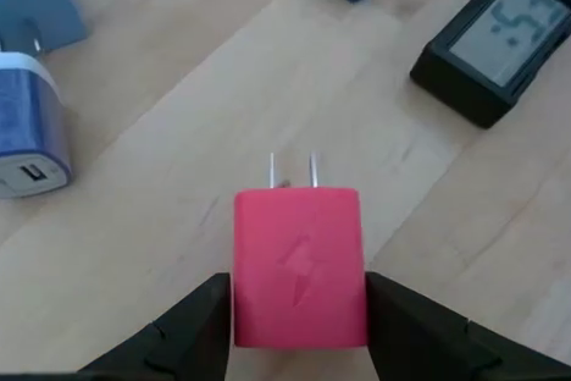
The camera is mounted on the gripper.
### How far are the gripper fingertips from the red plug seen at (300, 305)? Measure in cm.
1.5 cm

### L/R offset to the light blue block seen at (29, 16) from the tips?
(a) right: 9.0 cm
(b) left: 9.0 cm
b

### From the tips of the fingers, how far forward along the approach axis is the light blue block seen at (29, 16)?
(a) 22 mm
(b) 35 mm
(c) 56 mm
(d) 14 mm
c

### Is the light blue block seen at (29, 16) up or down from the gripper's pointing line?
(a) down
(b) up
b

